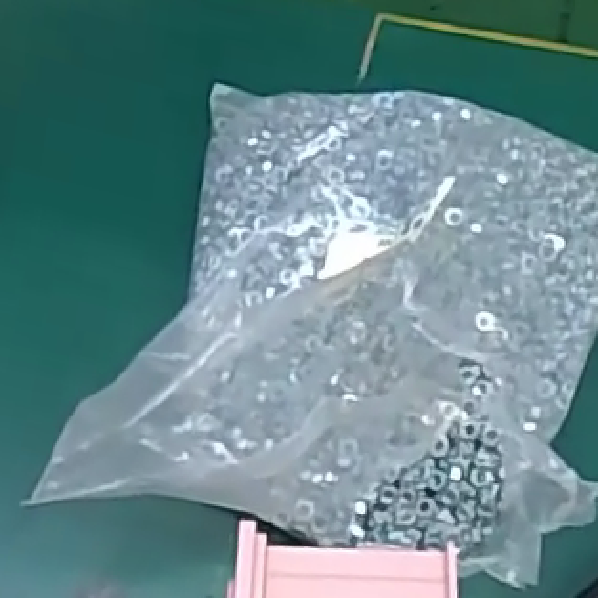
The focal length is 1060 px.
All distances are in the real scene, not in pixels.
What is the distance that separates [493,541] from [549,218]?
0.384 ft

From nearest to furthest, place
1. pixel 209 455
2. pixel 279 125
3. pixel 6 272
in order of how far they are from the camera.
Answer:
pixel 209 455 < pixel 279 125 < pixel 6 272

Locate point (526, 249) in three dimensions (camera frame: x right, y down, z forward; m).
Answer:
(0.082, -0.018, 0.381)

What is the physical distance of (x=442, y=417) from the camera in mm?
372

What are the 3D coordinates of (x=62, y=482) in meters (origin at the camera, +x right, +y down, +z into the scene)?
(-0.073, 0.057, 0.336)

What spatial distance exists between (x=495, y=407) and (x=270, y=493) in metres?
0.08

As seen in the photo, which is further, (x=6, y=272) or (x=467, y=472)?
(x=6, y=272)

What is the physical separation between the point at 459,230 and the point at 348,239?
4.1 centimetres

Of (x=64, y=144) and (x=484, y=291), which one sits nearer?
(x=484, y=291)

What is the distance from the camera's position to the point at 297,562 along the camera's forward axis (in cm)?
27.2

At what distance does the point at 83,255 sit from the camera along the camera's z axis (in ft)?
1.91

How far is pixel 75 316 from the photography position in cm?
57.8

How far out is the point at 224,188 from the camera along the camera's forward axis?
421 mm

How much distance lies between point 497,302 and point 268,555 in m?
0.14

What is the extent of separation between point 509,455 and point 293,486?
0.247ft

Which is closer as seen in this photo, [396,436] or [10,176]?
[396,436]

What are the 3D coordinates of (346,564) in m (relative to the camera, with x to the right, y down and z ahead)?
(0.012, 0.068, 0.274)

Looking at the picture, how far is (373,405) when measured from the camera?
373mm

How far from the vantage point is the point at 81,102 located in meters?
0.59

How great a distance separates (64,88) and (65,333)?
136mm

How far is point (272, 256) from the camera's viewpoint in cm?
38.7

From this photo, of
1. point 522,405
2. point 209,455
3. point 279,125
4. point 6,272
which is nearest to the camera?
point 209,455

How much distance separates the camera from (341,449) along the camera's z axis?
0.37 m
